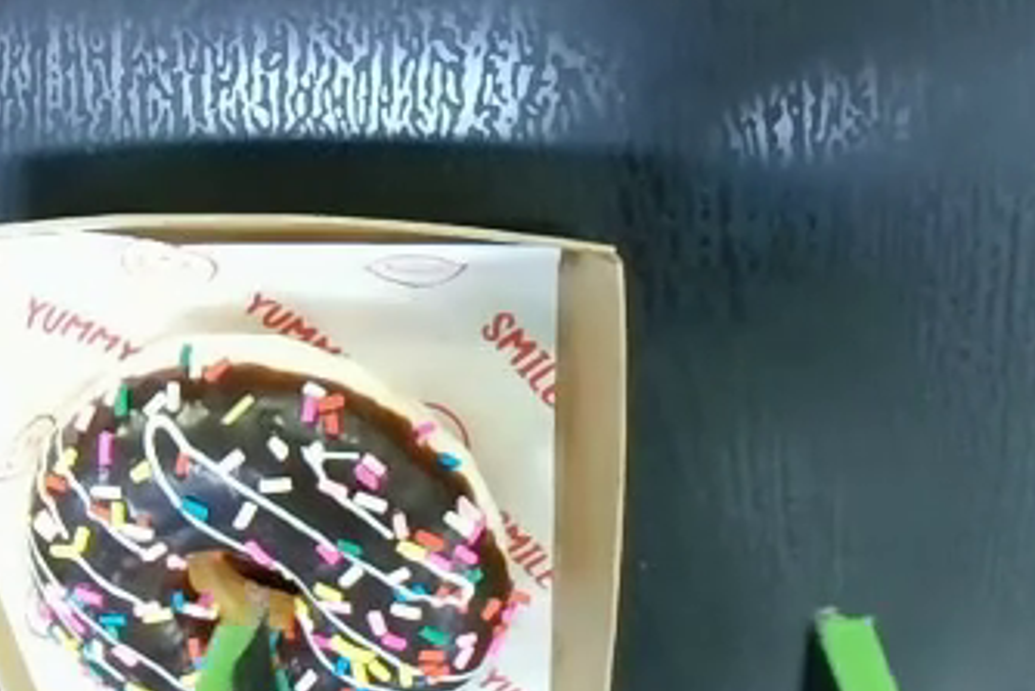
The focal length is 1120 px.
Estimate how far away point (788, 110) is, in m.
0.193
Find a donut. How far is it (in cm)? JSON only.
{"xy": [240, 475], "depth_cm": 18.2}
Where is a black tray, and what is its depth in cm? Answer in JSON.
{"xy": [968, 125], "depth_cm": 19.2}
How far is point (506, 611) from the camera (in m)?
0.203
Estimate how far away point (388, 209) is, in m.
0.205
